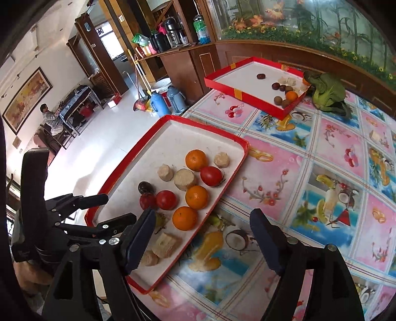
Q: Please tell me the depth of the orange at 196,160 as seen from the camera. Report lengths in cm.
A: 24.5 cm.
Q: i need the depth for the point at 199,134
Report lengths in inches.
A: 12.0 in.
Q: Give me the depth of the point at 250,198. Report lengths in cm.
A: 22.3 cm.
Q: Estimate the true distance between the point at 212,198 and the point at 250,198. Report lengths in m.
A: 0.058 m.
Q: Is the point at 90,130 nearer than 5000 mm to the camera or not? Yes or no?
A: Yes.
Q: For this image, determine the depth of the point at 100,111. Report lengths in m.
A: 2.757 m.
